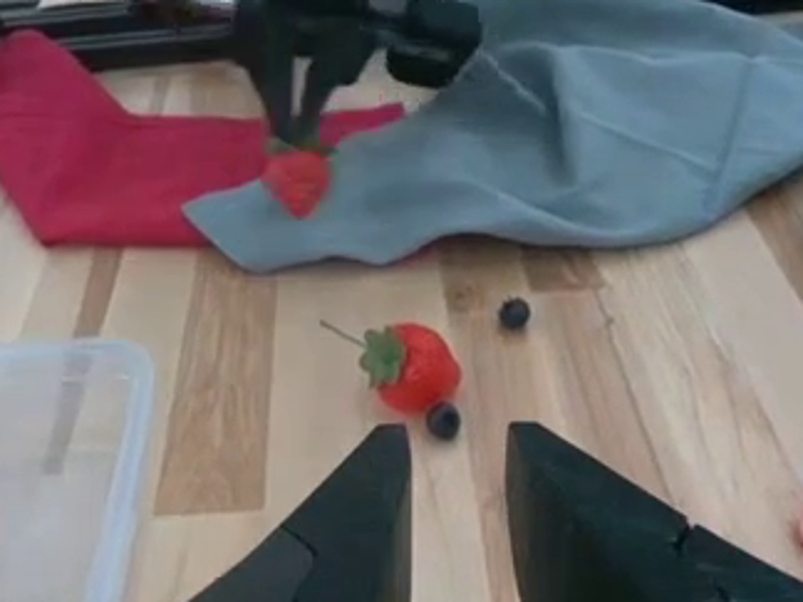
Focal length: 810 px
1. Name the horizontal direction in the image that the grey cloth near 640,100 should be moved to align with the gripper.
Left
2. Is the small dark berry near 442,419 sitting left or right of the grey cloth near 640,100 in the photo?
Left
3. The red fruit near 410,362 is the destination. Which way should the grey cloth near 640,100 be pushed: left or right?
Left
